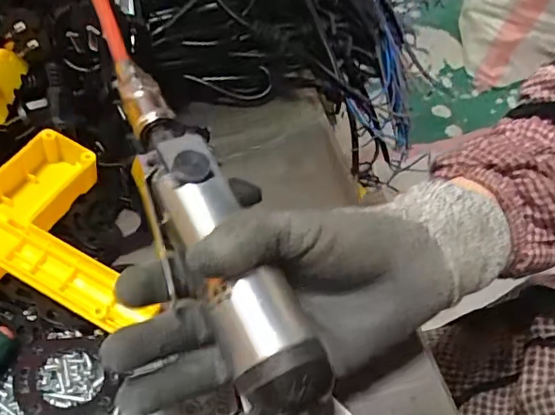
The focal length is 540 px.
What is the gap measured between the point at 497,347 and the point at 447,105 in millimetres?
1187

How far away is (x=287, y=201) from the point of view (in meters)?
0.391

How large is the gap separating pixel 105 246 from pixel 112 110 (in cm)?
11.9

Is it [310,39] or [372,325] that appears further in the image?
[310,39]

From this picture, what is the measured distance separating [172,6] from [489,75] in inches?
53.32

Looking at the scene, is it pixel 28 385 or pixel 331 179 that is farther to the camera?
pixel 331 179

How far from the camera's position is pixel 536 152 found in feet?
1.053

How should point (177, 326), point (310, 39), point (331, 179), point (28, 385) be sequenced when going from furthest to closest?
point (310, 39) → point (331, 179) → point (28, 385) → point (177, 326)

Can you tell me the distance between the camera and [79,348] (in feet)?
0.977

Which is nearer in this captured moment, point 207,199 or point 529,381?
point 207,199

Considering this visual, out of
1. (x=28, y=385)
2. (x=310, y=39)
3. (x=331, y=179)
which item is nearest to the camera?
(x=28, y=385)

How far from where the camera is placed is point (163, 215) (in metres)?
0.260

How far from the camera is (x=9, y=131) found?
39.4 cm

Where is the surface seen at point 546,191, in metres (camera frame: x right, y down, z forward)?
(0.139, -0.007, 0.293)

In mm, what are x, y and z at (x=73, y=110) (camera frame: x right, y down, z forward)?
(-148, -69, 392)

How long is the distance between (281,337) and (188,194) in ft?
0.266

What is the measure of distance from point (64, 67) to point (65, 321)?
0.191 m

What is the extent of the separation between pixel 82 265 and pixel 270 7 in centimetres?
24.9

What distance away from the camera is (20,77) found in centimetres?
39.5

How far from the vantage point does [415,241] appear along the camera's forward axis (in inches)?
10.07

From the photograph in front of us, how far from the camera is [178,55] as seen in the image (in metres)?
0.428

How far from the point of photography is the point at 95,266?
317 mm

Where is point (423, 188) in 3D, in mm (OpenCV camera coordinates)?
(76, -8, 294)
